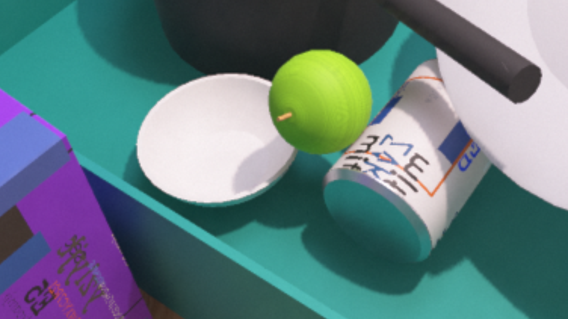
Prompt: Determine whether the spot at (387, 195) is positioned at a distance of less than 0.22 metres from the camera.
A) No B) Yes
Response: A) No

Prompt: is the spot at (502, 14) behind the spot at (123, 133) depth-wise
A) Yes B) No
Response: B) No

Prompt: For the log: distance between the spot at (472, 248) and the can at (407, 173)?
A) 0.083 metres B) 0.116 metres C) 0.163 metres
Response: A) 0.083 metres

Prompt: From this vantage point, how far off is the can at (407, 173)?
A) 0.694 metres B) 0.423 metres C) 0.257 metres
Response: B) 0.423 metres

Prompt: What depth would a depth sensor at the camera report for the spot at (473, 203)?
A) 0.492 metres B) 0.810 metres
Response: A) 0.492 metres

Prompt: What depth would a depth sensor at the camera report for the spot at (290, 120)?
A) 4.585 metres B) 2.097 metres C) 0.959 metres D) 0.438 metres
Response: D) 0.438 metres

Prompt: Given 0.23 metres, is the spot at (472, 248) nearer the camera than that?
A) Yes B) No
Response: B) No

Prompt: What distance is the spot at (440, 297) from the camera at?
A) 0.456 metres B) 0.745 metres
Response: A) 0.456 metres

